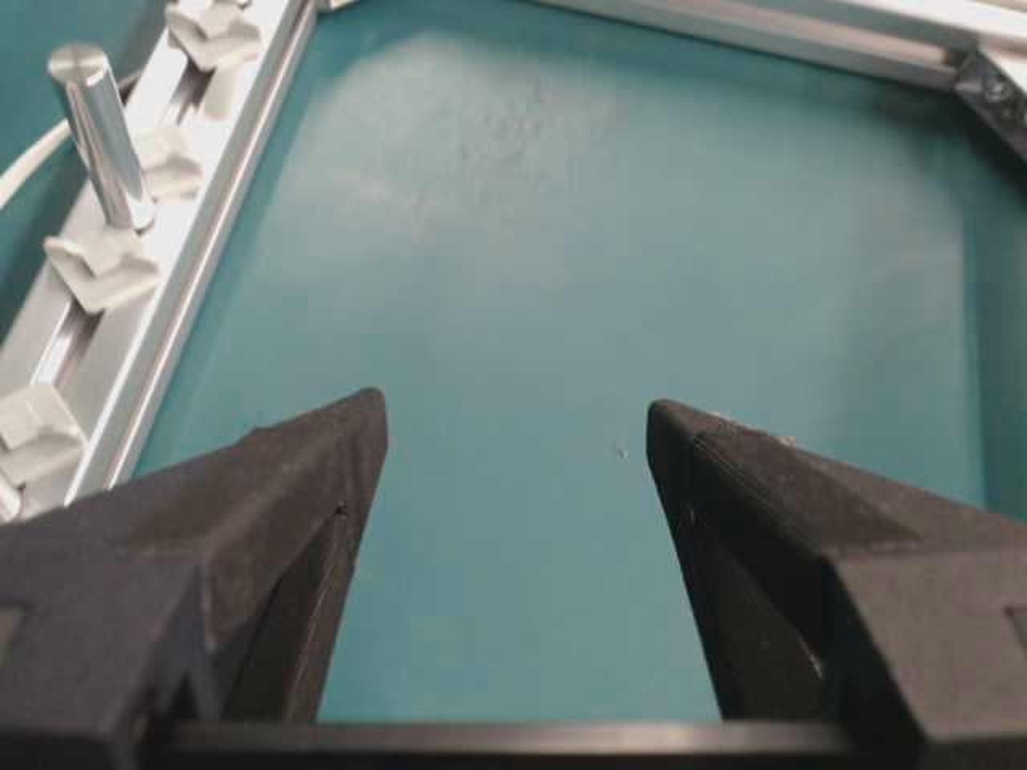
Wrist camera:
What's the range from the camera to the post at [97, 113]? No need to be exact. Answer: 0.21 metres
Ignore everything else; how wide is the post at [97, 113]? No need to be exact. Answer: 0.01 metres
